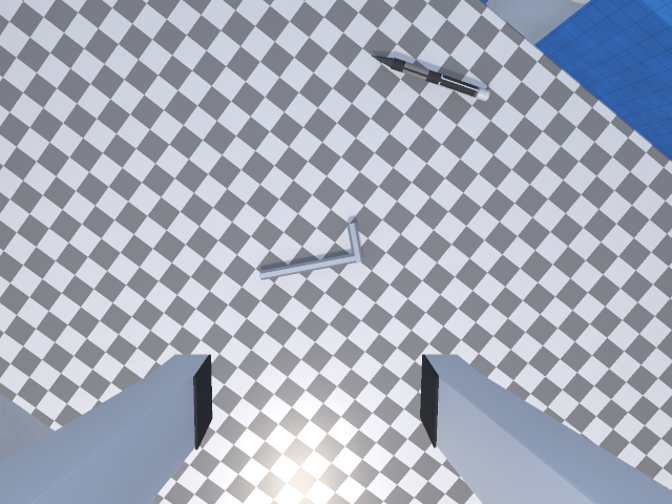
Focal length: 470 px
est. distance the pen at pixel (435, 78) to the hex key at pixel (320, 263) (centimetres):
17.7
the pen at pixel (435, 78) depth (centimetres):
37.8
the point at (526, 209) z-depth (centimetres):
39.8
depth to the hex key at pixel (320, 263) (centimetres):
39.5
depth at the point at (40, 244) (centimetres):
40.0
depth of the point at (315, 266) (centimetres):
39.6
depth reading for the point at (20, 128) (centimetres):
39.0
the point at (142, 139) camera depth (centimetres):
39.1
